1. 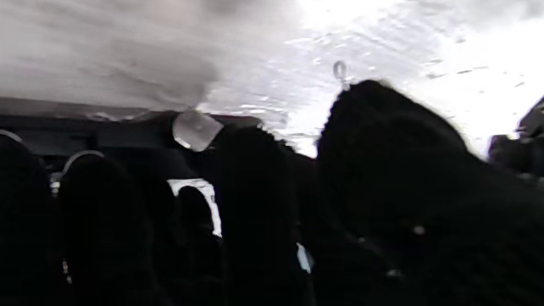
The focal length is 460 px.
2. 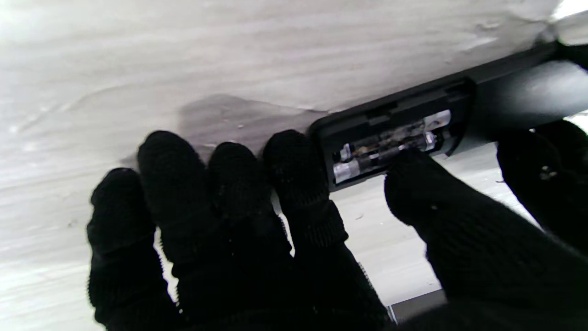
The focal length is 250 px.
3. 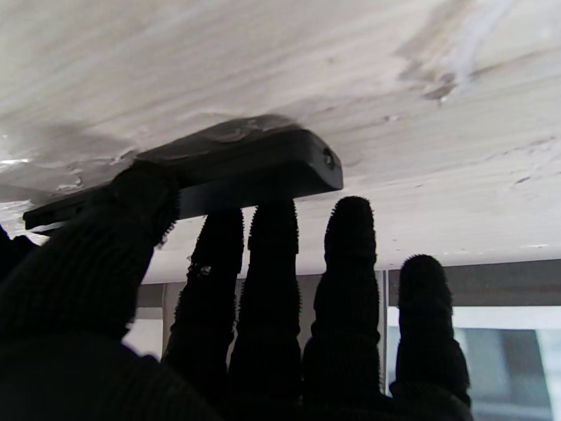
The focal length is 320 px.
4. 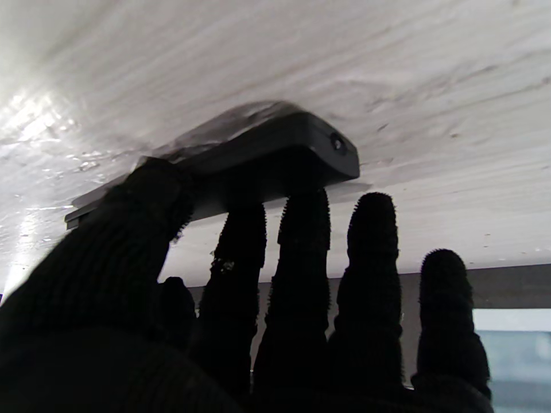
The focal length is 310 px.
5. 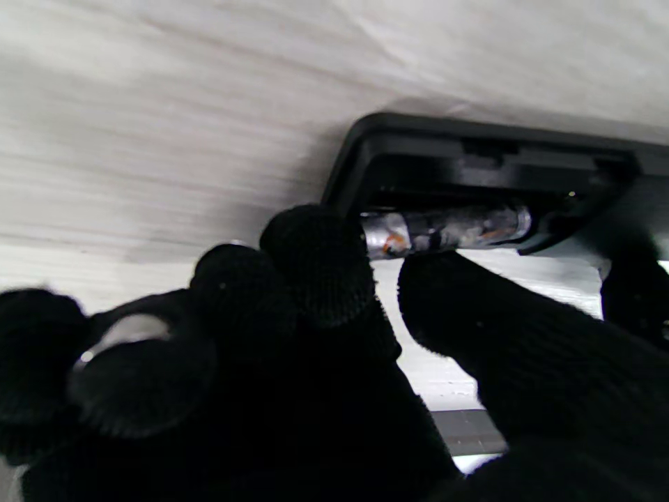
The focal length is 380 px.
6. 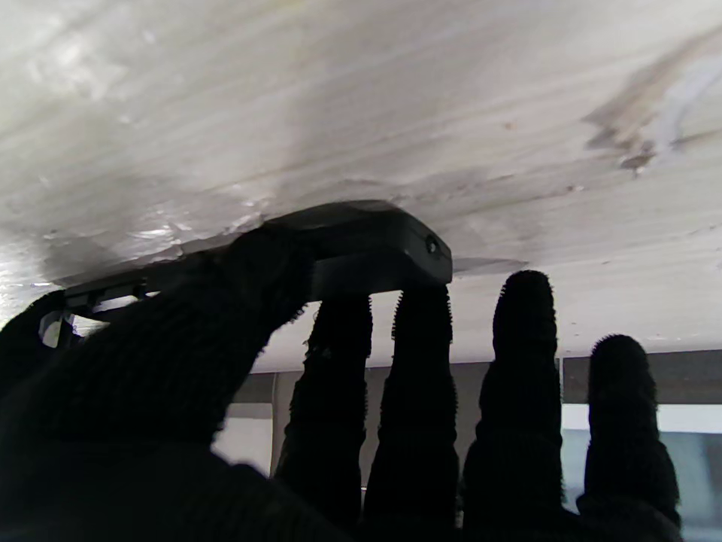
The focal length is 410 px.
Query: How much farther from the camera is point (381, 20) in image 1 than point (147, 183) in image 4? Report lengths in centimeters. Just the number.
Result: 8.0
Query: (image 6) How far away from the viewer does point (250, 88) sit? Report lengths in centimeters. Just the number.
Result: 6.7
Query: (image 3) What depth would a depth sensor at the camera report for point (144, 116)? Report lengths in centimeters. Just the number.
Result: 8.5
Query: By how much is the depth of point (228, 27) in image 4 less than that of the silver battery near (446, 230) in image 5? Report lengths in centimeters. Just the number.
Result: 2.4
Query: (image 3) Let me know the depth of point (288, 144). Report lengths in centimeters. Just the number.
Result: 8.8
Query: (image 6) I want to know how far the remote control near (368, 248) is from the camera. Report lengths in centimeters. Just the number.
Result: 9.6
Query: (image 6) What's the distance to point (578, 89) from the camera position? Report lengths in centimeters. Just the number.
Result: 6.4
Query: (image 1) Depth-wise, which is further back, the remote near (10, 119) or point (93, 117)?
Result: point (93, 117)
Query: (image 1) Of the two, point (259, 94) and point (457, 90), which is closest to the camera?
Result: point (259, 94)
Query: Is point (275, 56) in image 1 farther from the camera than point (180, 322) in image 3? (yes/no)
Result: Yes.
